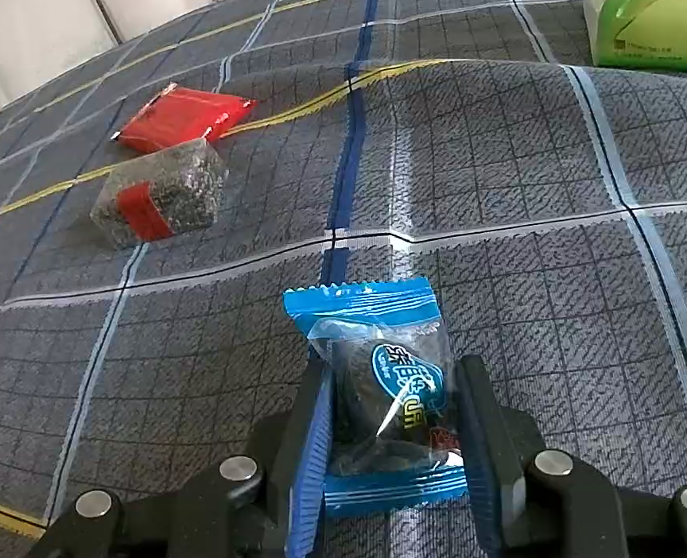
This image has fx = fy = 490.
When you look at this picture and think about how far things are from the camera, which would you say is nearer, point column 667, row 174 or point column 140, row 44? Format: JSON

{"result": "point column 667, row 174"}

I want the one farther from the camera, point column 652, row 211 or point column 155, row 168. Format: JSON

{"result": "point column 155, row 168"}

Distance of point column 279, row 557 from the lens, in cm? Format: JSON

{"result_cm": 6.4}

Camera distance of point column 609, row 212, in cm? Format: JSON

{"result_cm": 15.0}

i need the depth for point column 535, row 5
Measure in cm. Format: JSON

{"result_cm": 26.9}

Quick check: how far is point column 155, row 168 from point column 535, row 5, in cm? Format: JSON

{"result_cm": 25.5}

